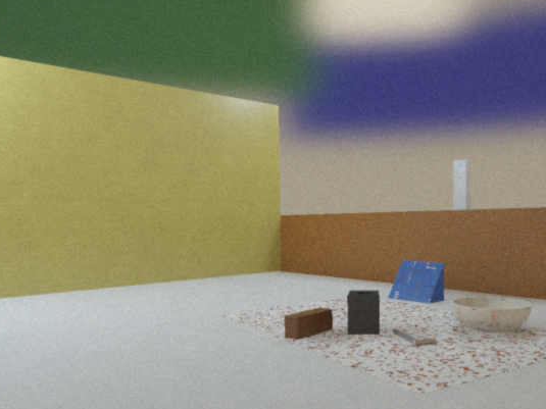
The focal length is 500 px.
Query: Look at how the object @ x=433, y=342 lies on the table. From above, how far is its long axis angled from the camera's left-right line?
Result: 81°.
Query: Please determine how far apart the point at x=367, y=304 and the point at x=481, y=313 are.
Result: 172 mm.
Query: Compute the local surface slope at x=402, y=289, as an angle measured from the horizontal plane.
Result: 56°.
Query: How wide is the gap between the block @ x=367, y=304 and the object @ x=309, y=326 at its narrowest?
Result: 27 mm.
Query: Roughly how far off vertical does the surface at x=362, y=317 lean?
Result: 0°.
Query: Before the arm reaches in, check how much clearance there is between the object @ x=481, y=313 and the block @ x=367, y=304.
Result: 116 mm.
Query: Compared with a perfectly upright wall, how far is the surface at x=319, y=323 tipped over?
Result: 0°.
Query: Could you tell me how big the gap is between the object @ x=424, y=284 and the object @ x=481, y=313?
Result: 189 mm.
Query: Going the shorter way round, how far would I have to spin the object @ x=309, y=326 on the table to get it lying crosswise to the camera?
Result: 46°.
